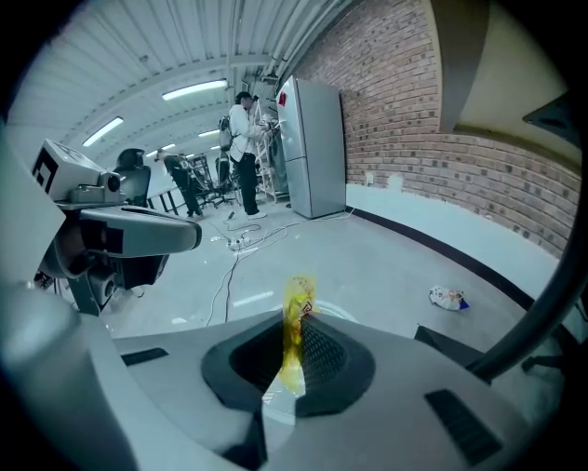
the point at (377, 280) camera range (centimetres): 69
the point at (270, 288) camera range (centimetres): 76
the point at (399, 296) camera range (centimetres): 57
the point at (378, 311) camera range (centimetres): 53
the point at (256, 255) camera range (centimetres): 108
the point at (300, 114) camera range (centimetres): 111
